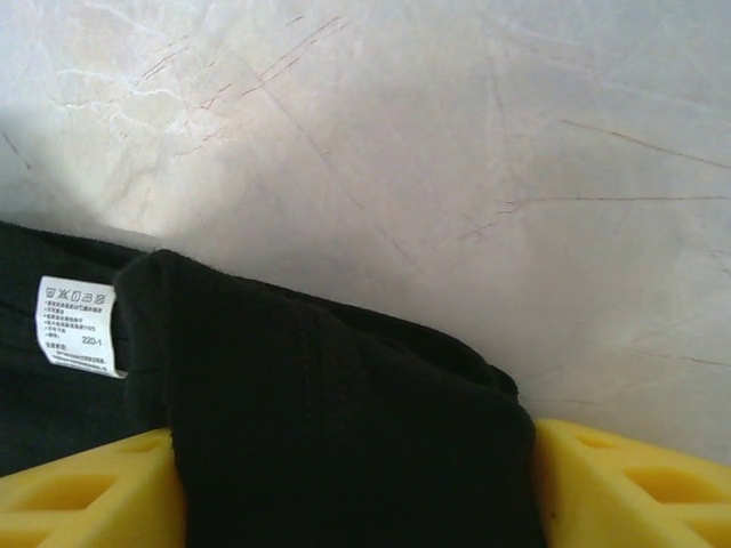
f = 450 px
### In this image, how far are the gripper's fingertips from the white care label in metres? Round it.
0.09

